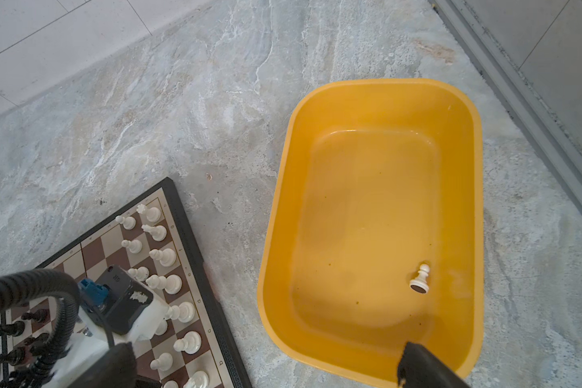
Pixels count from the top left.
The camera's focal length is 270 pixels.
> On the image's horizontal axis, does the board seen at [96, 250] fall left or right of the yellow tub seen at [378, 201]?
Left
> Imagine someone sliding the pawn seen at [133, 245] over to the yellow tub seen at [378, 201]. Right or left, in the image?
Right
